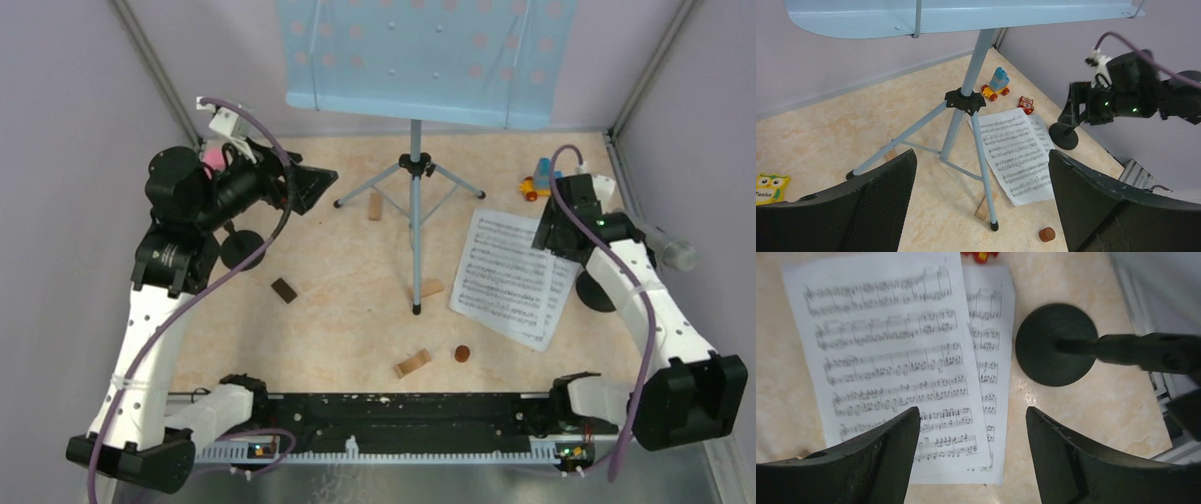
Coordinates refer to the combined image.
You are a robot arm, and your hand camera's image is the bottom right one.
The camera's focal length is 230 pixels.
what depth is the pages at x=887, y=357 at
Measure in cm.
29.0 centimeters
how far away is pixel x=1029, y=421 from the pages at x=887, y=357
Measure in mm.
216 millimeters
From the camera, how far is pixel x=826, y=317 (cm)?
27.7 centimeters
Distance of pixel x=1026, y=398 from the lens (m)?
0.313 meters
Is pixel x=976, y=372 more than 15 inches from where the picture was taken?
no
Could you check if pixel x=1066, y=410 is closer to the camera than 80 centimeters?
yes
